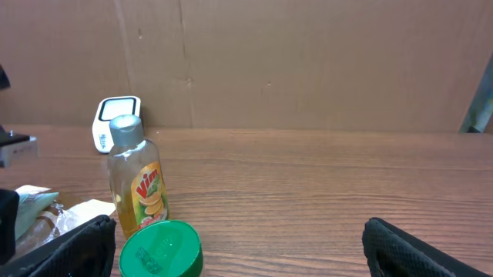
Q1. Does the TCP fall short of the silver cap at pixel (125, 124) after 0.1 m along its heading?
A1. yep

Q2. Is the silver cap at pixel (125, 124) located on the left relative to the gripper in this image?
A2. yep

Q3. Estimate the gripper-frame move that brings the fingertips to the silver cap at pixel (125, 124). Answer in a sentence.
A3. Measured from the fingertips in the gripper's own frame, the silver cap at pixel (125, 124) lies 0.12 m left, 0.02 m down and 0.16 m forward.

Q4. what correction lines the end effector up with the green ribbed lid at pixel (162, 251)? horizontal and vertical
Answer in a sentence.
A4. Centering the claw on the green ribbed lid at pixel (162, 251) means moving it 0.07 m left and 0.10 m down.

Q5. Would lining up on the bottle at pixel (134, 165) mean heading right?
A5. nope

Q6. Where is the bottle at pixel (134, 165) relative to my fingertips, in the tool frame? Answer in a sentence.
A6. Measured from the fingertips in the gripper's own frame, the bottle at pixel (134, 165) lies 0.12 m left, 0.06 m down and 0.15 m forward.

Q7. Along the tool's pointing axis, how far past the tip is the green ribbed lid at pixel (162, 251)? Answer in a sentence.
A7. Looking down the gripper's axis, the fingertips are behind the green ribbed lid at pixel (162, 251) by 0.08 m.

